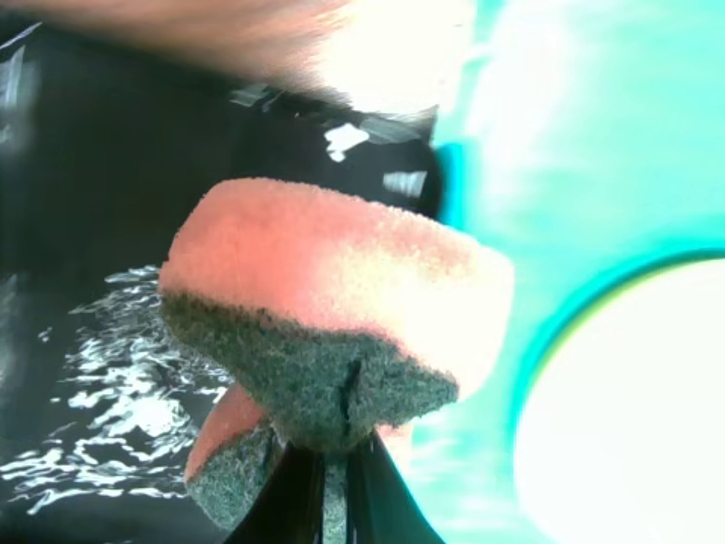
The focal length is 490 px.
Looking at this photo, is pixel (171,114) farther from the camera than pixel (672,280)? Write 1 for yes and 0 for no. 0
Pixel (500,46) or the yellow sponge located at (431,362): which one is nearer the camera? yellow sponge not visible
